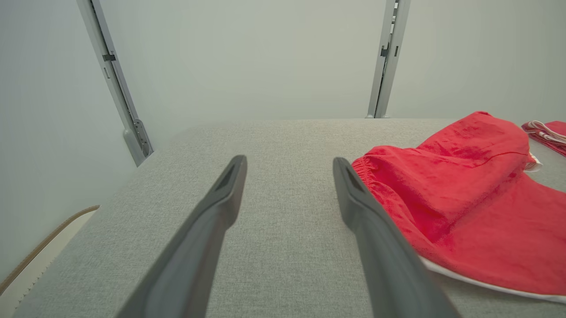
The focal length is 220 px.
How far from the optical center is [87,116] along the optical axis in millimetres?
630

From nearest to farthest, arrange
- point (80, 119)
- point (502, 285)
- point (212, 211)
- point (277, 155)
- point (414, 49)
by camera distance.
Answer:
1. point (212, 211)
2. point (502, 285)
3. point (277, 155)
4. point (80, 119)
5. point (414, 49)

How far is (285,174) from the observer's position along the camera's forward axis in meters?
0.330

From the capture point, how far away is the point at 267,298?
0.196 metres

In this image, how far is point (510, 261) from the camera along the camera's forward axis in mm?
198

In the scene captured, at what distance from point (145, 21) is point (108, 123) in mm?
380

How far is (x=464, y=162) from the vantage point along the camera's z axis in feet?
0.895

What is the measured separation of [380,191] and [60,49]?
32.43 inches

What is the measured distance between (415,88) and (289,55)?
0.507 meters

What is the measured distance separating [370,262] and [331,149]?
0.327 meters

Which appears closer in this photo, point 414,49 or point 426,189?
point 426,189

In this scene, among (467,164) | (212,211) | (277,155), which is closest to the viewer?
(212,211)

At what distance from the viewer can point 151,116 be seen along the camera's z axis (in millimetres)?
922

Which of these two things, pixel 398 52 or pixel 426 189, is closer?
pixel 426 189

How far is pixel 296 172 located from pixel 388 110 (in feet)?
2.348

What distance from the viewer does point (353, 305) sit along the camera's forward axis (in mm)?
190

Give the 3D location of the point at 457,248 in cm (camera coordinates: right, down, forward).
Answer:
(17.5, 9.7, 21.0)

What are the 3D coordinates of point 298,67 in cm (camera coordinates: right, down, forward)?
(6.0, -31.9, 81.1)

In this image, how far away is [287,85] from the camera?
844 millimetres

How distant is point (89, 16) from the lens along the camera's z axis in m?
0.693

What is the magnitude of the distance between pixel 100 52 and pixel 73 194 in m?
0.493

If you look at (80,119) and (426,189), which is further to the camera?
(80,119)

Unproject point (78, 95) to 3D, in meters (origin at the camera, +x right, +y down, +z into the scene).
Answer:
(-0.593, -0.166, 0.601)
